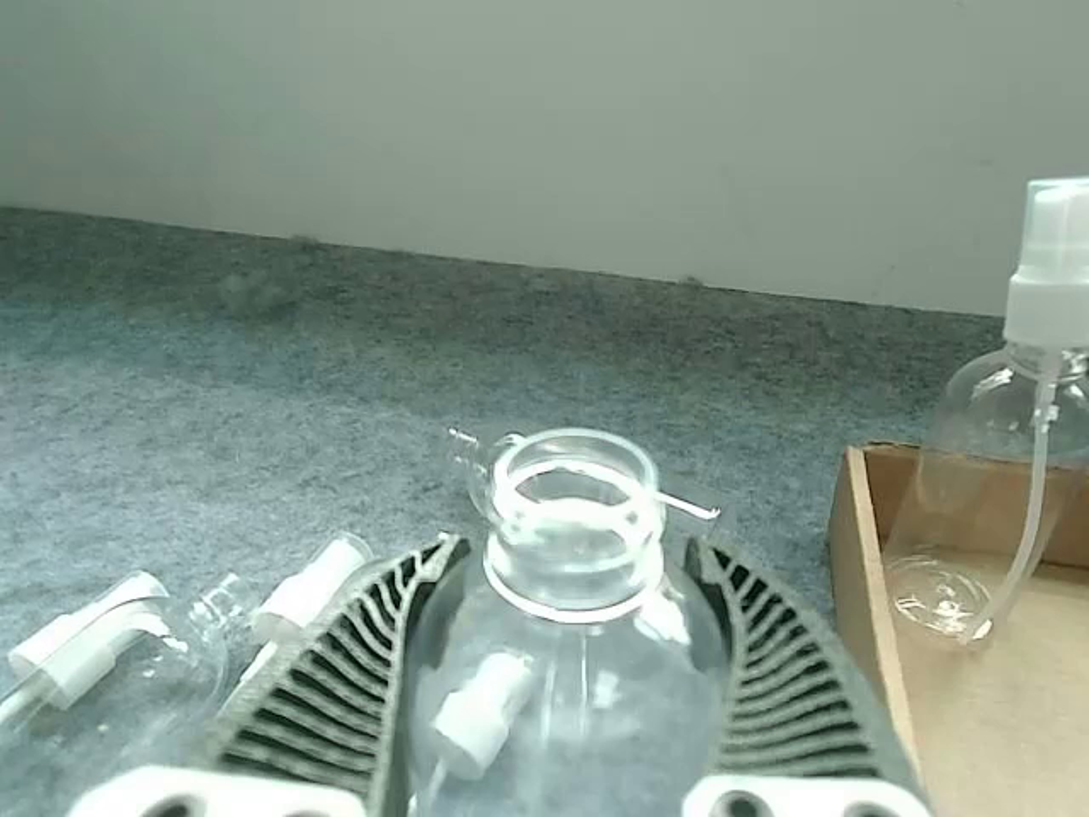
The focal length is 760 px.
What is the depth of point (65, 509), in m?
0.30
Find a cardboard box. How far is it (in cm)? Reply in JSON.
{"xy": [992, 719], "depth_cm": 23.2}
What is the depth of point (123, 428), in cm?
33.9
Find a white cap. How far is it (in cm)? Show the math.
Location: (1049, 285)
Opposite edges: (1046, 181), (1046, 348)
Span in pixels = 348 − 181 = 167 px
Physical span ≈ 4.2 cm
Distance = focal length × physical span ÷ span in pixels = 760 × 4.2 ÷ 167 = 19.1 cm
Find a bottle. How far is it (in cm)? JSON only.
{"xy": [1011, 417], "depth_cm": 21.0}
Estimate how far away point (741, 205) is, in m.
0.43
